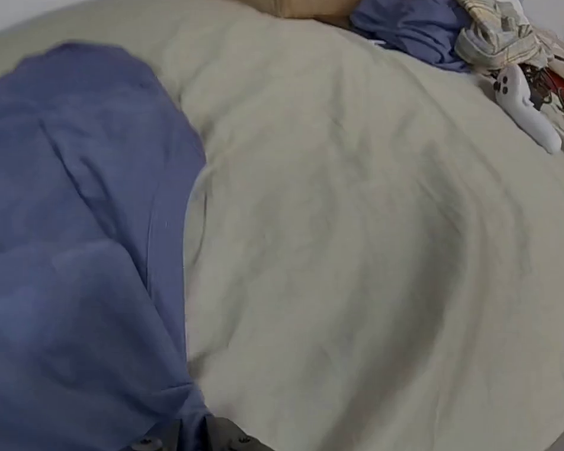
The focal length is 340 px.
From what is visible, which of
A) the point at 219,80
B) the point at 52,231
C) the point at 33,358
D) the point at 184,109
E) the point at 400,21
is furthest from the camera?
the point at 400,21

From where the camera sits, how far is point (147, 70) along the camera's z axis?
285mm

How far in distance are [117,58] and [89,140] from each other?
0.142 metres

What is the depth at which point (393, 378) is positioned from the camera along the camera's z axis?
0.452 feet

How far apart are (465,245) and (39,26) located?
0.879 meters

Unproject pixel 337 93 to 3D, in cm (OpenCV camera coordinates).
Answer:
(5.6, -12.3, 30.6)

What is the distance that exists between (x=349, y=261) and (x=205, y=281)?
7.6 cm

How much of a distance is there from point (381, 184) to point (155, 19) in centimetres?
48.8

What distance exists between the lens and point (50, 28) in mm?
518

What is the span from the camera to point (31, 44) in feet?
1.468

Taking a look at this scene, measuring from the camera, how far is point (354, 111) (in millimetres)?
286

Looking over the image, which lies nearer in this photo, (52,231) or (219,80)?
(52,231)

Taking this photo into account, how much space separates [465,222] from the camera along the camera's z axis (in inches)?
8.35

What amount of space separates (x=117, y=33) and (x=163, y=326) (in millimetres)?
496

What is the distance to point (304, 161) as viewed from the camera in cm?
23.0

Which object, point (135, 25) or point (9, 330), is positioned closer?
point (9, 330)

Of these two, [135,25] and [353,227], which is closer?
[353,227]

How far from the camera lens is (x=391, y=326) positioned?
0.510 ft

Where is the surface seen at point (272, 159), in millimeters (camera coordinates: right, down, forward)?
(-6, -44, 228)

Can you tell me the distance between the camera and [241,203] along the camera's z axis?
0.197 m

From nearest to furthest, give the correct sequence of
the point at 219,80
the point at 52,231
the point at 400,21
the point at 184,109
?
the point at 52,231 → the point at 184,109 → the point at 219,80 → the point at 400,21

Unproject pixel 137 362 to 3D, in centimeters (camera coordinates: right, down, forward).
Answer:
(-5.9, 5.7, 12.2)

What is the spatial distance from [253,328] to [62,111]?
23.7 centimetres
